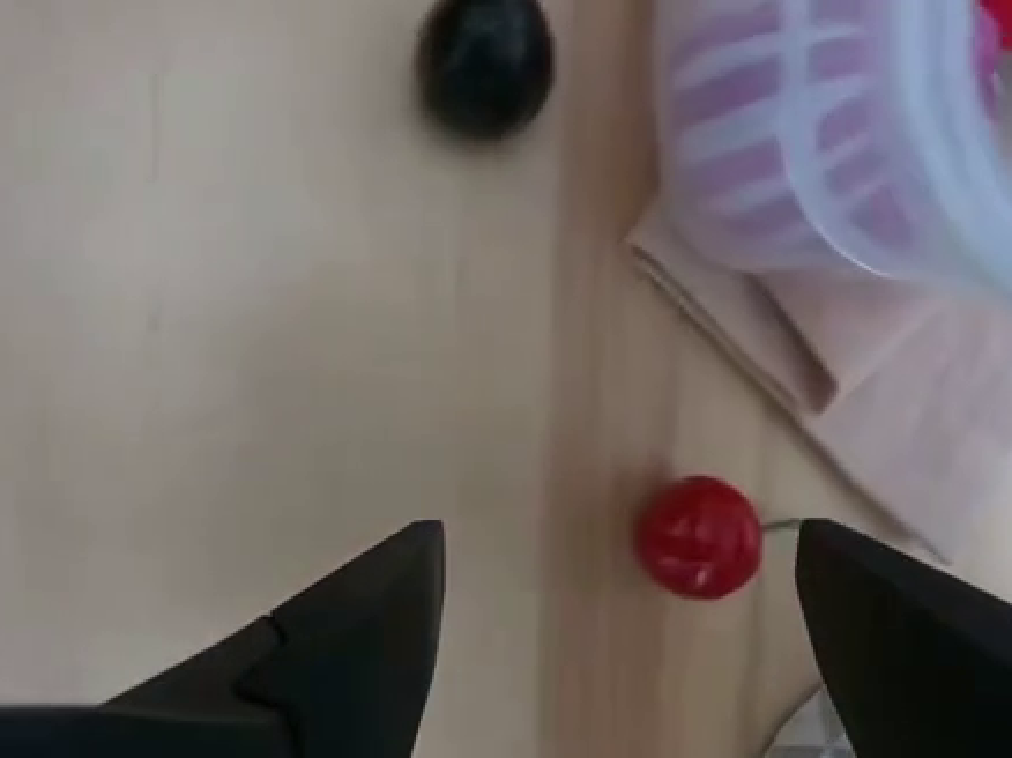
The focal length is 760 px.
Cutting the print down the middle and keeping only the left piece, would you still have most of the red cherry located at (698,532)?
No
If a hook dragged the red cherry located at (698,532) horizontally until it reached the nearer side edge of the picture, would it move left or right?
Right
